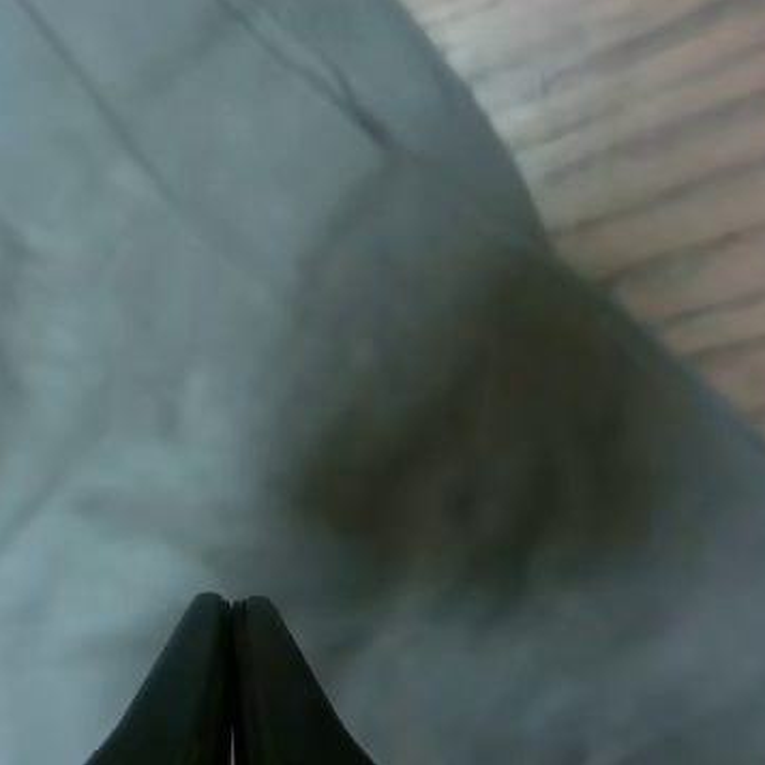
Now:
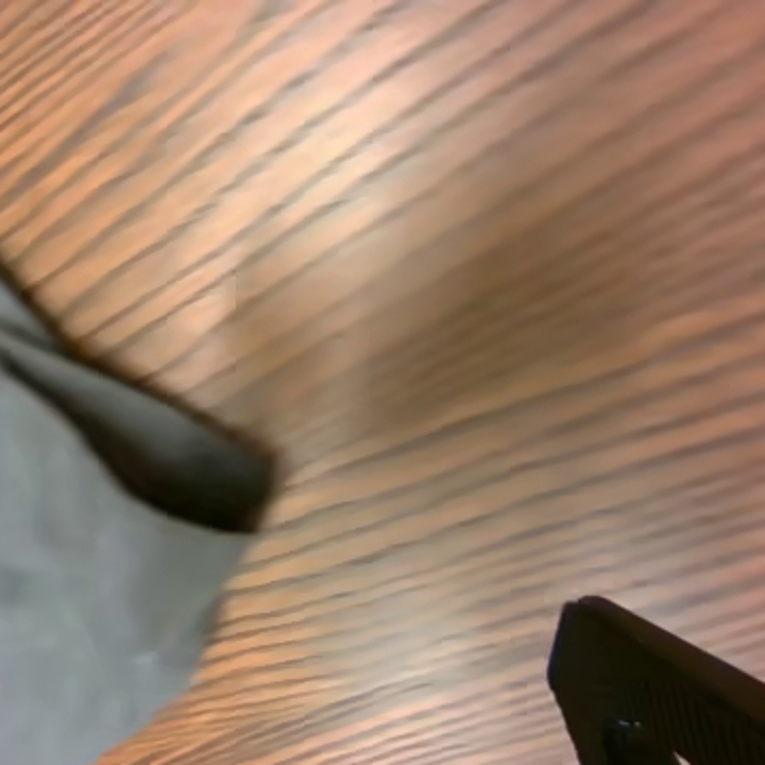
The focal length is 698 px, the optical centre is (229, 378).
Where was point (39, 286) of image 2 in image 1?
[567, 227]
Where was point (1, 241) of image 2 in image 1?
[523, 139]
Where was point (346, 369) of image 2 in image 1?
out of view
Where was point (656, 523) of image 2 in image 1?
out of view
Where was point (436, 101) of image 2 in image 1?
out of view
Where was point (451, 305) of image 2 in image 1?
out of view
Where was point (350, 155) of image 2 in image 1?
out of view
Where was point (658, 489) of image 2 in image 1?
out of view
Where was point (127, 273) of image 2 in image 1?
[751, 239]
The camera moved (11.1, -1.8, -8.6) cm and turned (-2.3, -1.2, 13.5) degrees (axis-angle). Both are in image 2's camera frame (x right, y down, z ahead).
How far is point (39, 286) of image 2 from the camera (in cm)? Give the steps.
Match in image 1: (567, 227)
Lens distortion: small
Corrected for the turn = (567, 227) rotated by (2.3, 1.2, -13.5) degrees = (540, 118)
Disparity in x = 540 - 39 = 501 px
Pixels from centre = 540 - 229 = 311 px
Depth = (focal length · move right - pixels from centre · move ahead) / disparity = (698 · 11.1 - 311 · (-8.6)) / 501 = (7747.8 - (-2674.6)) / 501 = 10422.4 / 501 = 20.8 cm
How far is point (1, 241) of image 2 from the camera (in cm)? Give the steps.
Match in image 1: (523, 139)
Lens distortion: small
Corrected for the turn = (523, 139) rotated by (2.3, 1.2, -13.5) degrees = (476, 40)
Disparity in x = 476 - 1 = 475 px
Pixels from centre = 476 - 229 = 247 px
Depth = (focal length · move right - pixels from centre · move ahead) / disparity = (698 · 11.1 - 247 · (-8.6)) / 475 = (7747.8 - (-2124.2)) / 475 = 9872 / 475 = 20.8 cm
